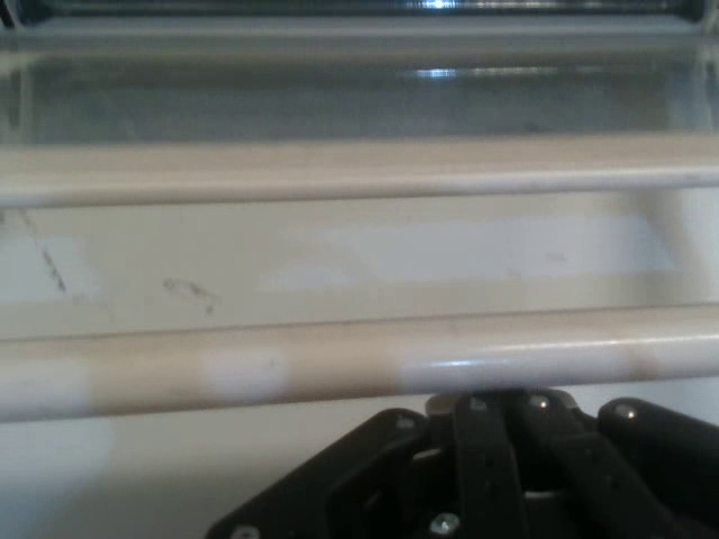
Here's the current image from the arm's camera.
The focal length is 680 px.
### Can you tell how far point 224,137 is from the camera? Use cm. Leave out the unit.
37.0

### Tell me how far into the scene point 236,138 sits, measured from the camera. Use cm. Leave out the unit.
37.0

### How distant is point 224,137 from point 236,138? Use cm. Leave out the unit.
0.7

